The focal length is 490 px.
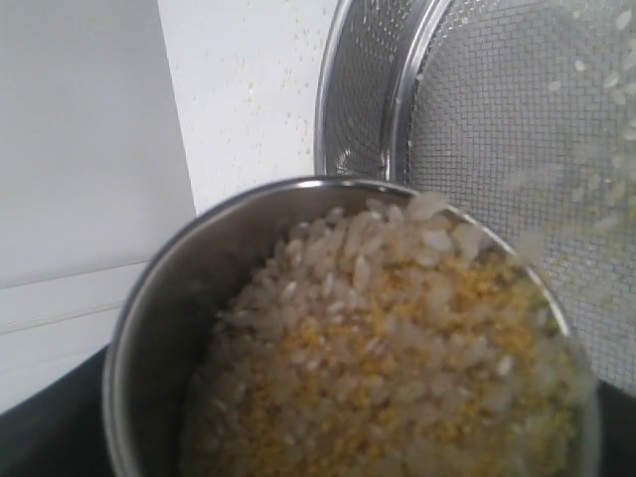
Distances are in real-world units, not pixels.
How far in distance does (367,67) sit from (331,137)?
0.108 ft

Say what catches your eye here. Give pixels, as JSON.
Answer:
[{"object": "steel cup", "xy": [149, 339]}]

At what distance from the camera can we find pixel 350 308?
92 mm

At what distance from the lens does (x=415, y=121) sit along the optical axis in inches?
8.69

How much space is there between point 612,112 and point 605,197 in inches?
1.09

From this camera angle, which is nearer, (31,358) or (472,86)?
(472,86)

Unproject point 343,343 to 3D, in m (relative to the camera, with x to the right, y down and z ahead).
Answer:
(0.005, 0.023, 0.088)

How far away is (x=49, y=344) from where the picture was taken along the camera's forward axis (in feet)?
2.502

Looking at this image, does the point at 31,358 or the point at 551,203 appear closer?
the point at 551,203

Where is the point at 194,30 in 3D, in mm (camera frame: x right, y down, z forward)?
(-104, -158, 419)

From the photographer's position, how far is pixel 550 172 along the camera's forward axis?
0.587 ft

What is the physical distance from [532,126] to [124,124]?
2.702 feet

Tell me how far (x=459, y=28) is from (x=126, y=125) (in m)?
0.794

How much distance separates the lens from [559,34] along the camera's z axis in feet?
0.550

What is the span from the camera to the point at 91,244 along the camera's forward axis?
818 mm

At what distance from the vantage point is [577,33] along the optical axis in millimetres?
163

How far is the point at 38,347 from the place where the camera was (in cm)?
75.4

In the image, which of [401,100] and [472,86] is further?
[401,100]
